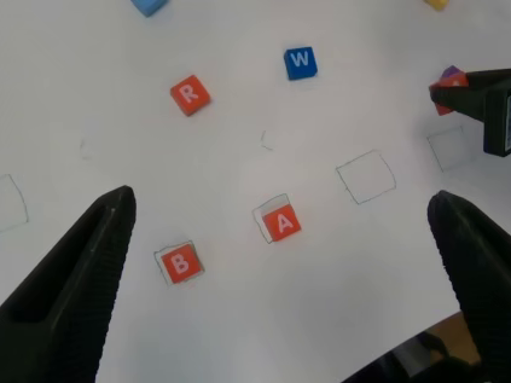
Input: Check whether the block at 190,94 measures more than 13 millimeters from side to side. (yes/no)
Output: yes
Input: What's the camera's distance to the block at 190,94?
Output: approximately 39.7 centimeters
